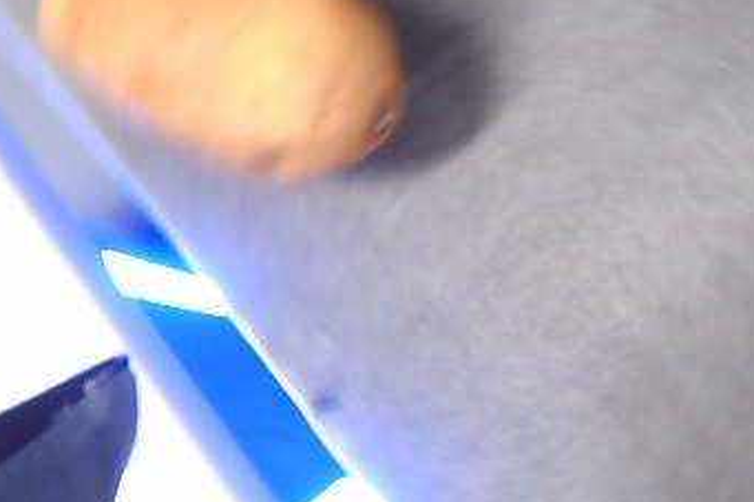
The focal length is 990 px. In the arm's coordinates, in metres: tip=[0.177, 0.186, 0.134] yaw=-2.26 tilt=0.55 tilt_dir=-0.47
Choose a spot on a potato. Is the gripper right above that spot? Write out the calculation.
Potato: at (220, 40)
Where the gripper would land: (561, 371)
Gap right in the picture ~ -0.075 m
Gap up in the picture ~ 0.073 m
Picture right, in the arm's axes = (cos(yaw), sin(yaw)) = (cos(-2.26), sin(-2.26)) = (-0.636, -0.772)
Picture up, in the arm's axes = (-sin(yaw), cos(yaw)) = (0.772, -0.636)
Move = gap right * picture right + gap up * picture up = -0.075 * (-0.636, -0.772) + 0.073 * (0.772, -0.636) = (0.104, 0.011) m
New position = tip + move = (0.177, 0.186) + (0.104, 0.011) = (0.281, 0.197) m
Distance to move = sqrt(0.104**2 + 0.011**2) = 0.105 m
Lined up (within 0.02 m)? 0.105 >= 0.02, so no
